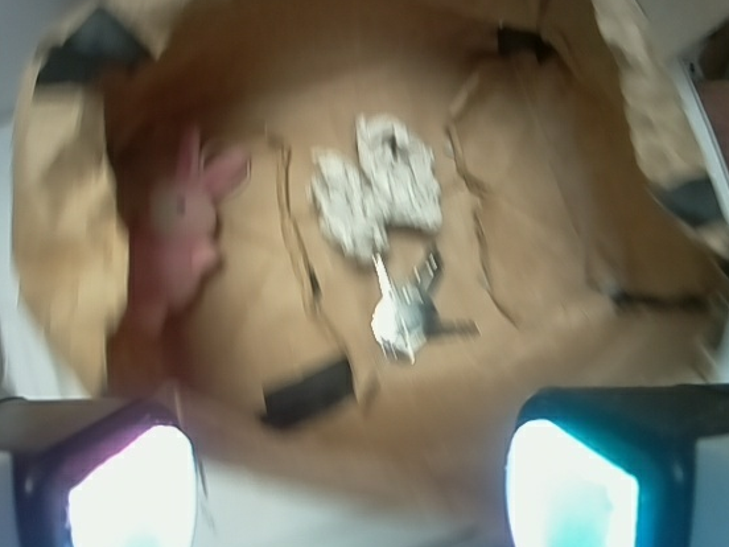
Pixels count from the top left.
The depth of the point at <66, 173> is 4.9 inches.
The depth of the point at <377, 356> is 9.4 inches.
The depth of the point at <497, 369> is 9.4 inches.
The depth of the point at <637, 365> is 7.0 inches.
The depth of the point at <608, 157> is 9.4 inches.
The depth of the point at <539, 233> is 10.0 inches.
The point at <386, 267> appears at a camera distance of 9.6 inches.
